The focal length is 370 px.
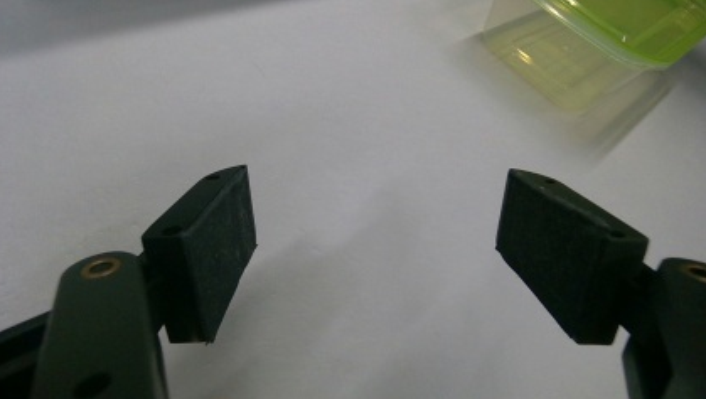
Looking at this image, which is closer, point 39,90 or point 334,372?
point 334,372

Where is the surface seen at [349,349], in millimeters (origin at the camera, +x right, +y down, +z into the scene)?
(-1, 49, 119)

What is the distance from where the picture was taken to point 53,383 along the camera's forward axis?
4.6cm

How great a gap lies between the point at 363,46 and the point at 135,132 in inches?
5.19

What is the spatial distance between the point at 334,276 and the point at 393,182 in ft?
0.175

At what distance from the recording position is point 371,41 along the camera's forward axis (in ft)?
0.717

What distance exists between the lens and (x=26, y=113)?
0.443ft

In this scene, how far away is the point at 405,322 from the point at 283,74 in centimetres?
13.0

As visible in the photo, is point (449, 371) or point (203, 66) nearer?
point (449, 371)

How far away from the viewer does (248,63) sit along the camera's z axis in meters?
0.181

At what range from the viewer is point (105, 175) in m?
0.130

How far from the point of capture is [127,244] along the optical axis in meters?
0.119

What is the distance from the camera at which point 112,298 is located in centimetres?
6.1

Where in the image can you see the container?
(602, 41)

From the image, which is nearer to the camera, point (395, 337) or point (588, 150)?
point (395, 337)

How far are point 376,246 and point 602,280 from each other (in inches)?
3.19

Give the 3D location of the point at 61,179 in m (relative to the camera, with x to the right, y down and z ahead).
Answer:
(-0.101, -0.007, 0.125)

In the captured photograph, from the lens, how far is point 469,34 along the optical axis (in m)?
0.253
